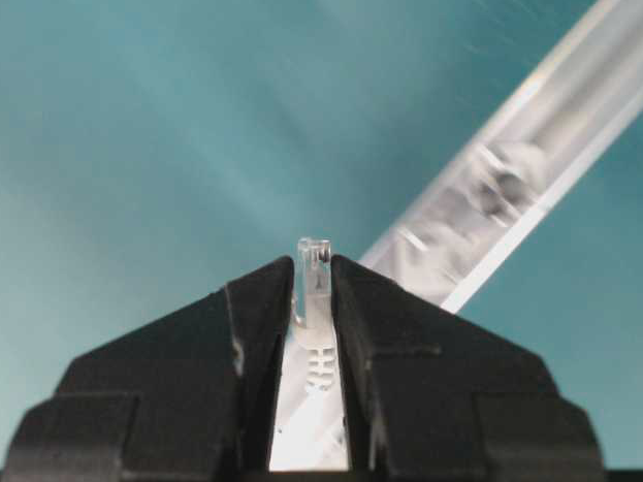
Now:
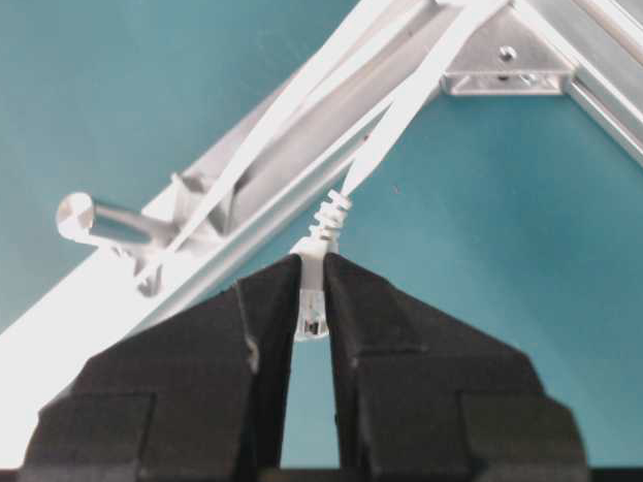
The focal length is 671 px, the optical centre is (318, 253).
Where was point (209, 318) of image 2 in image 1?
on the gripper
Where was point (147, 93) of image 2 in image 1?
[360, 79]
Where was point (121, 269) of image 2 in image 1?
[421, 271]
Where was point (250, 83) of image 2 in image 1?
[481, 55]
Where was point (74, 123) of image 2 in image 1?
[277, 121]
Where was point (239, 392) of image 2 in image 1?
on the gripper
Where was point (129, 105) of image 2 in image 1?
[341, 94]
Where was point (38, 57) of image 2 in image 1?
[215, 51]
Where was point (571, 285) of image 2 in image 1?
out of view
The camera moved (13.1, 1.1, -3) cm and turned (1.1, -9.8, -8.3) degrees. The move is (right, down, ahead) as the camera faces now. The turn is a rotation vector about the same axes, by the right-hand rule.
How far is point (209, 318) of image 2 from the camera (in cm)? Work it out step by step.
In image 1: it moves with the camera, so can't triangulate
Depth by eye: about 10.0 cm
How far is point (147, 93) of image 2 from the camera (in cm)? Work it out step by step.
In image 1: (360, 79)
Lens distortion: small
Corrected for the turn = (360, 79) rotated by (-1.1, 9.8, 8.3) degrees = (501, 104)
Shift in x = 501 - 147 = 354 px
Pixels from centre = 501 - 318 = 183 px
Depth = (focal length * move right - pixels from centre * move ahead) / shift = (671 * 13.1 - 183 * (-3)) / 354 = (8790.1 - (-549)) / 354 = 9339.1 / 354 = 26.4 cm
